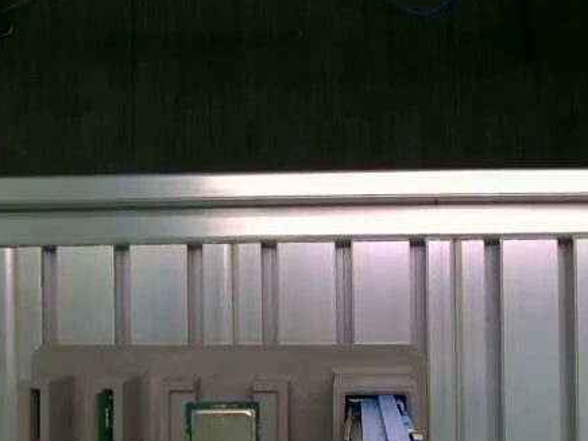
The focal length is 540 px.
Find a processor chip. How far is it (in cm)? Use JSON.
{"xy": [220, 428], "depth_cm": 26.4}
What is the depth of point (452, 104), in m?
1.075
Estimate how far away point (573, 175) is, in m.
0.285
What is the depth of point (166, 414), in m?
0.267
